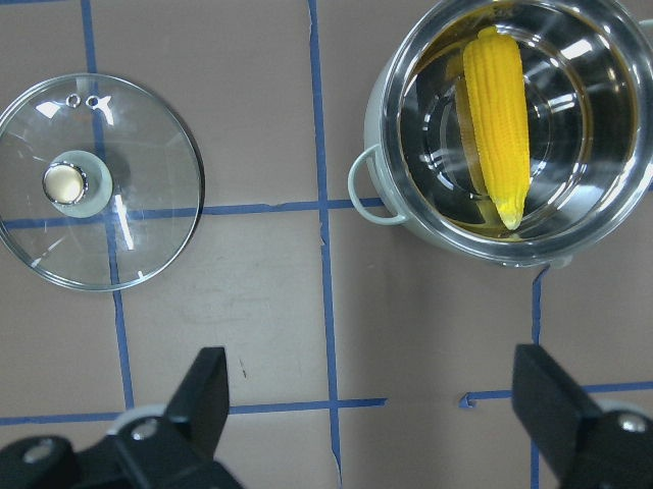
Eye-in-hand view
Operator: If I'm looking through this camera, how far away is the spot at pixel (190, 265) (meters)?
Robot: Looks like 0.536 m.
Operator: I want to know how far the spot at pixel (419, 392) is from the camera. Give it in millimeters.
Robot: Approximately 558 mm.
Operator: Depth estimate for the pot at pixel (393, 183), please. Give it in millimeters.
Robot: 391 mm from the camera.
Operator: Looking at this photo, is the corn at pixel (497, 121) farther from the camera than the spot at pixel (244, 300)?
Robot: No.
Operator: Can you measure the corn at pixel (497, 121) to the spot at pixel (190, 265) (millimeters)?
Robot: Looks like 353 mm.
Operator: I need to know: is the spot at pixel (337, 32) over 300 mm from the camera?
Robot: Yes.
